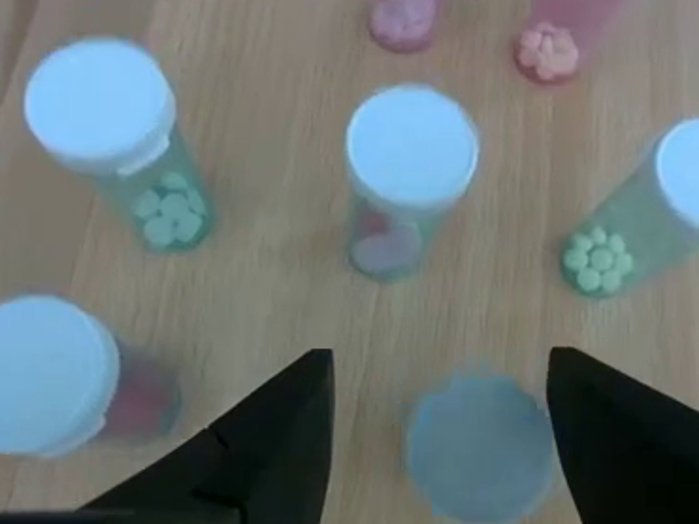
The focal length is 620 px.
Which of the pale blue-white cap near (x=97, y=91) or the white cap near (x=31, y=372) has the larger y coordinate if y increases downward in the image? the white cap
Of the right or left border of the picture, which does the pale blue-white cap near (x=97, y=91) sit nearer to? left
